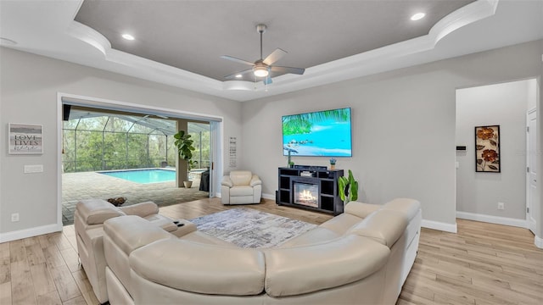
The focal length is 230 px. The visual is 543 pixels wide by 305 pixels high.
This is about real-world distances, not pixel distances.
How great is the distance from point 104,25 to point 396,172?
523 cm

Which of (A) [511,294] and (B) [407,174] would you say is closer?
(A) [511,294]

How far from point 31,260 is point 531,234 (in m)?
6.93

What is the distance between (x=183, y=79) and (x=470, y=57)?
5.23 metres

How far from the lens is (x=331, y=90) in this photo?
5148 mm

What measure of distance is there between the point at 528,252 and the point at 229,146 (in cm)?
600

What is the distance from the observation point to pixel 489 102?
4184 mm

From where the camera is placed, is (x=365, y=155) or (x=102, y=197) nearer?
(x=365, y=155)

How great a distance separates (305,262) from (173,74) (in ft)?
16.2

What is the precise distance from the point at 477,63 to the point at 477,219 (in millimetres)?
2786

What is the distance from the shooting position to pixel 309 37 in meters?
3.57

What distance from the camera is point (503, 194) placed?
407 cm

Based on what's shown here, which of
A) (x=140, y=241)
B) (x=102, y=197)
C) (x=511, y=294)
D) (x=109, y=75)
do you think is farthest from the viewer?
(x=102, y=197)

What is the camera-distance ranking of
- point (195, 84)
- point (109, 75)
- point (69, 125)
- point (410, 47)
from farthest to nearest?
point (69, 125) > point (195, 84) > point (109, 75) > point (410, 47)

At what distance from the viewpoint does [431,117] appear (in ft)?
12.9

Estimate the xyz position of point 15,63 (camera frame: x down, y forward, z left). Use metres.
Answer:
(-1.34, 3.46, 3.82)

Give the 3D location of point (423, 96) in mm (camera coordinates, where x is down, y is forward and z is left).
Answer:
(-978, 4016, -2640)

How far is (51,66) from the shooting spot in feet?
12.3

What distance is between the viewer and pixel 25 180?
3580mm

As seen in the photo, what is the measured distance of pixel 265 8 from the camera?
2807mm

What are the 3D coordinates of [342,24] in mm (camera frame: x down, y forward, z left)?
(-1767, 3205, -980)

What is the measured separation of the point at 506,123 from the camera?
4047 millimetres

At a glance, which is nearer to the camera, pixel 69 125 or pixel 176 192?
pixel 176 192
